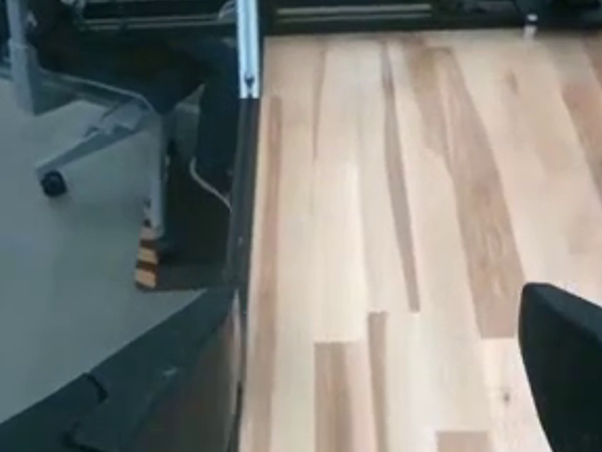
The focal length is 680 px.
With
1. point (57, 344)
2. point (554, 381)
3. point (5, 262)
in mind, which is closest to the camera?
point (554, 381)

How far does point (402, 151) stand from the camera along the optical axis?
670 millimetres

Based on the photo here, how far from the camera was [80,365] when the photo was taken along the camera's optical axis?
1.484 metres

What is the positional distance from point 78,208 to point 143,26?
1.058 metres

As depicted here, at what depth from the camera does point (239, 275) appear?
58.6 cm

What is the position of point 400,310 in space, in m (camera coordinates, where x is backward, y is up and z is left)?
(-0.558, -0.068, -0.082)

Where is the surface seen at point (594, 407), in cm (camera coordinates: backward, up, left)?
(-8.4, -2.2, -3.6)

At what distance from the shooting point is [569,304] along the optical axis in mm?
95

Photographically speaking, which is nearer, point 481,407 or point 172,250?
point 481,407

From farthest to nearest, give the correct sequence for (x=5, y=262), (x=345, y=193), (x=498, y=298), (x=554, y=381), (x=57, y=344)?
(x=5, y=262) > (x=57, y=344) > (x=345, y=193) > (x=498, y=298) > (x=554, y=381)

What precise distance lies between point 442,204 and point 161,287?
107.4 cm

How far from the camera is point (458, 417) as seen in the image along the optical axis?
50.1 cm

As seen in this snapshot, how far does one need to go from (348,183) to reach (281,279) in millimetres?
124

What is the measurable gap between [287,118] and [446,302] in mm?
264

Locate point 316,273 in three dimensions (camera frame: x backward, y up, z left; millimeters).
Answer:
(-587, -40, -14)

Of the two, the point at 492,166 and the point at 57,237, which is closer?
the point at 492,166

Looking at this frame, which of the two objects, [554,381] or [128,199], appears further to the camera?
[128,199]

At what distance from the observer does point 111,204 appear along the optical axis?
1.765 m

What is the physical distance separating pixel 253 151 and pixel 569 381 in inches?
23.79

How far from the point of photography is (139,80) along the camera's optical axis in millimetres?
1317

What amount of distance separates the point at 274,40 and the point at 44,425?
762 mm

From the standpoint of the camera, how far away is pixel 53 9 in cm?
77.9

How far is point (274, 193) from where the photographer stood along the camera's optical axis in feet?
2.111
